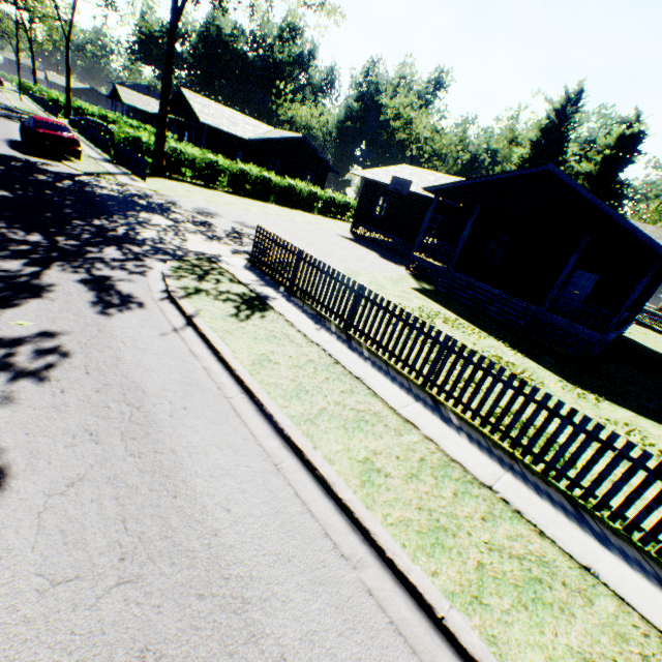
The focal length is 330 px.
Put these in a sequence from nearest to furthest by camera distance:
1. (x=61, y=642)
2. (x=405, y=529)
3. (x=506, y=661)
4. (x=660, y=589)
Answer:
(x=61, y=642)
(x=506, y=661)
(x=405, y=529)
(x=660, y=589)

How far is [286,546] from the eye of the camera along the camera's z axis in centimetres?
321

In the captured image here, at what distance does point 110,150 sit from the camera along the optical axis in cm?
2312

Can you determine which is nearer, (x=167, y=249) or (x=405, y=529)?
(x=405, y=529)

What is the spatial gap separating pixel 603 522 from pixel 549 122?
186ft

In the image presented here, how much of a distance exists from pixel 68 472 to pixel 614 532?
6870 millimetres

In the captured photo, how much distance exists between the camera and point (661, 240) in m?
17.5

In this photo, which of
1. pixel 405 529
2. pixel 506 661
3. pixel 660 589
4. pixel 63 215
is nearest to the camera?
pixel 506 661

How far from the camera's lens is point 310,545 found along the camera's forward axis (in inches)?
130

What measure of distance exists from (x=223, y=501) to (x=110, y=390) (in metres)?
2.18

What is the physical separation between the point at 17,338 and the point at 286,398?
12.5 feet

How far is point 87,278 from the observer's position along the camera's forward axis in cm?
670

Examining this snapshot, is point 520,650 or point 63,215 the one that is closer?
point 520,650

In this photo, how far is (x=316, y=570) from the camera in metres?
3.10

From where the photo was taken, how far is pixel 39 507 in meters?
2.85

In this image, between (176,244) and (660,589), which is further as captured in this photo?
(176,244)

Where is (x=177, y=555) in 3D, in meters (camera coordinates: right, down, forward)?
(-1.32, 1.93, 2.85)

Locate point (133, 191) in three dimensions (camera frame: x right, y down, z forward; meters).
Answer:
(-9.20, -6.50, 15.45)

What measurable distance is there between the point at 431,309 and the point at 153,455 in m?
11.5

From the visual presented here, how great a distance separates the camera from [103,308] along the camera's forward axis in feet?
19.5

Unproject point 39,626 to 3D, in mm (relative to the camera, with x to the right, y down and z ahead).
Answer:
(-1955, 1983, 2223)

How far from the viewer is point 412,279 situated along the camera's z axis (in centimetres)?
1781

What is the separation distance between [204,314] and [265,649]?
5.41 metres
